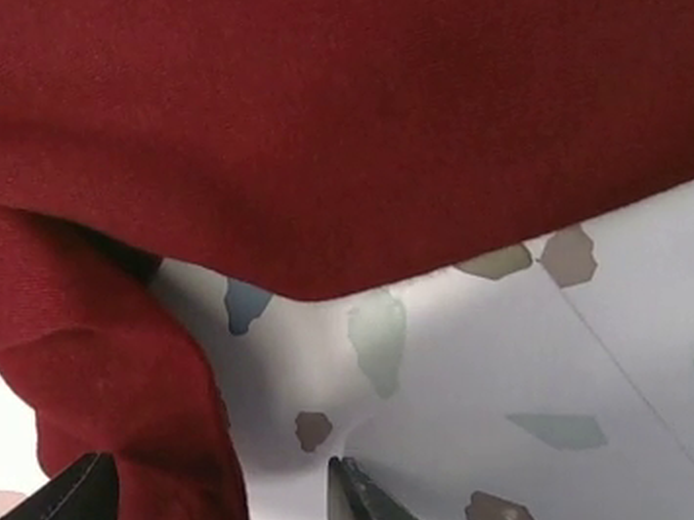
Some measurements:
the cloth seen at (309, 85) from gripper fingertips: 0.073 metres
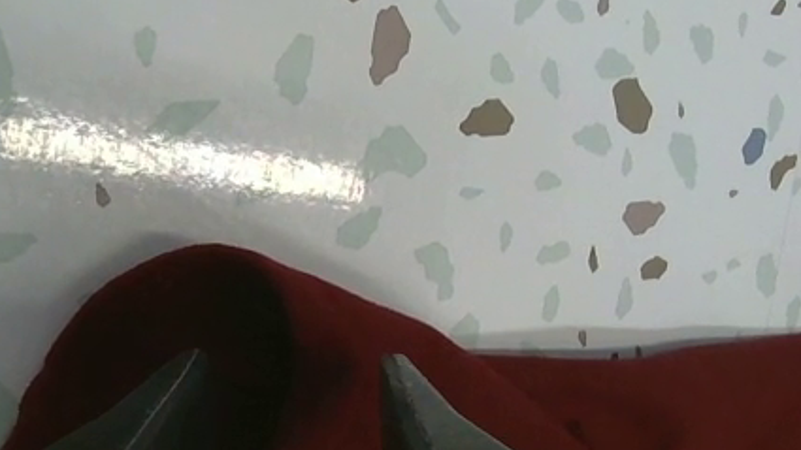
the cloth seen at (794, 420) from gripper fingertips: 0.260 metres
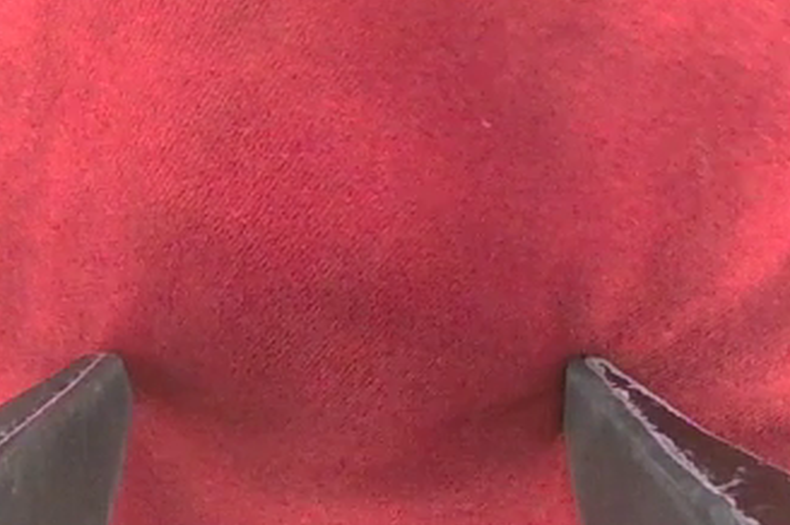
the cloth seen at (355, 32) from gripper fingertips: 0.053 metres
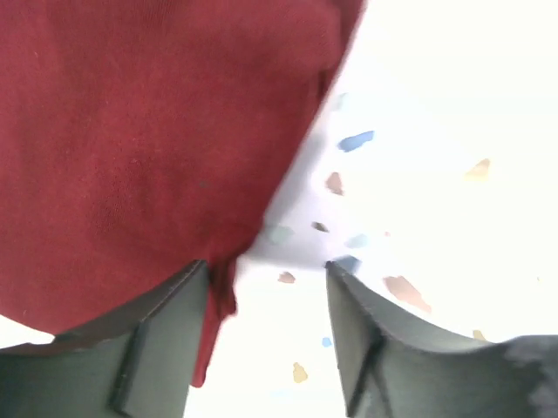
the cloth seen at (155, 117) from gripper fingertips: 0.081 metres
